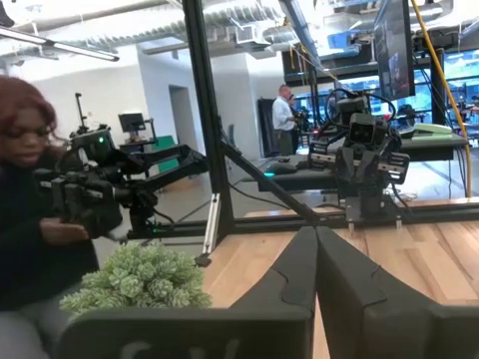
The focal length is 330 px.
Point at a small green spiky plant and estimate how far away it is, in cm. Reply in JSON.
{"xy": [149, 275], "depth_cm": 34.2}
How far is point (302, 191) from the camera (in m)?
1.183
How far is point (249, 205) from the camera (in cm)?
90.2
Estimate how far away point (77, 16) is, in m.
3.911
